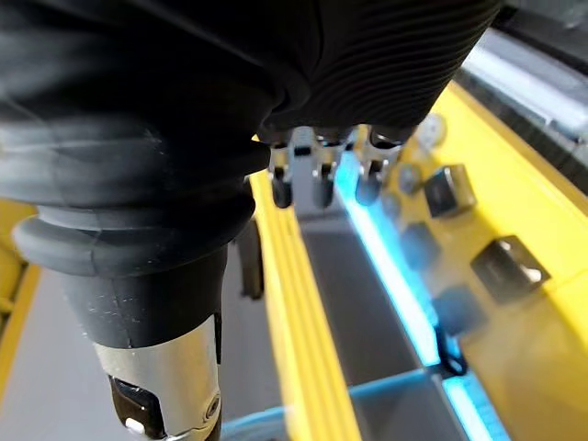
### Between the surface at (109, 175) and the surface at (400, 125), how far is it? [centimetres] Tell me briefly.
Measured in 3D, the distance from the surface at (400, 125) to the surface at (109, 175) is 9.3 cm.

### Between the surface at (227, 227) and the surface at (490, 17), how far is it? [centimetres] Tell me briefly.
Measured in 3D, the distance from the surface at (490, 17) to the surface at (227, 227) is 8.0 cm.

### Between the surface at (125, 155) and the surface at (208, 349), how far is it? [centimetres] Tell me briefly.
Measured in 3D, the distance from the surface at (208, 349) to the surface at (125, 155) is 6.8 cm.

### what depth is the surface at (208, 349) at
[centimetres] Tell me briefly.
The z-distance from the camera to the surface at (208, 349) is 9.4 cm.

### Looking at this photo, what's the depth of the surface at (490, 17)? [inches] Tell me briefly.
Measured from the camera, the surface at (490, 17) is 2.6 in away.

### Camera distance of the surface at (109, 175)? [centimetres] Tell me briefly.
Seen from the camera, the surface at (109, 175) lies at a depth of 5.2 cm.

